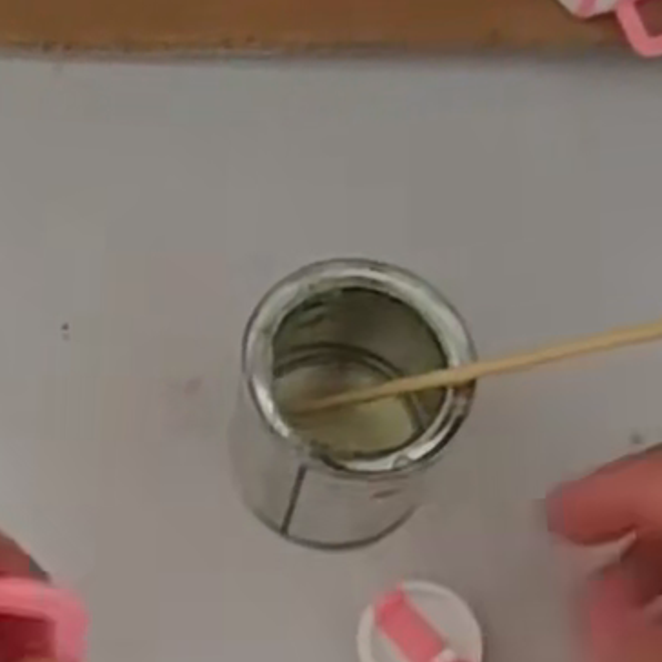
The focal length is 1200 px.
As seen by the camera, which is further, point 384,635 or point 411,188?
point 411,188

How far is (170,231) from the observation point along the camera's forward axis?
0.345 meters

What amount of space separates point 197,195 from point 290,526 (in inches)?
4.01

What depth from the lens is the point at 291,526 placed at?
1.014ft

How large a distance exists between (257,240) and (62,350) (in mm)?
65

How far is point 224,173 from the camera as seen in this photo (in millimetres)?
351

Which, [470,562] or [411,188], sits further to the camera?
[411,188]

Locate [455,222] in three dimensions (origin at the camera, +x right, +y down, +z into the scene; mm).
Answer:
(37, -32, 358)

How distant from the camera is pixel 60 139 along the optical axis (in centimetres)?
35.2

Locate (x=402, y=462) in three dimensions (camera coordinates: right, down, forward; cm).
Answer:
(1.5, 2.9, 26.8)

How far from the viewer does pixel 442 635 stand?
0.296m

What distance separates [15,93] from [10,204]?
0.123ft

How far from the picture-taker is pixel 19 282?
33.4 centimetres

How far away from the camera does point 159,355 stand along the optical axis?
33.2 cm

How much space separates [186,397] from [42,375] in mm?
40

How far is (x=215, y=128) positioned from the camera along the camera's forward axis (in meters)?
0.355

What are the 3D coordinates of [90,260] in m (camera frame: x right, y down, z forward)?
(-0.069, -0.020, 0.339)

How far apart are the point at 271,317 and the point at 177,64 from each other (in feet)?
0.394

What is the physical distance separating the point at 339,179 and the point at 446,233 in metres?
0.035

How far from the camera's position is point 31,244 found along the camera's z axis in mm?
339
